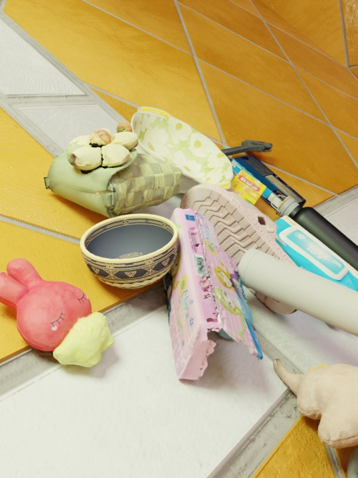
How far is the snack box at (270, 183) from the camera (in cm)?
117.8
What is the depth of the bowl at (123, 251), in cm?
72.1
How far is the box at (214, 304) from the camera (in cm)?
73.8
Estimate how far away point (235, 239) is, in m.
0.855
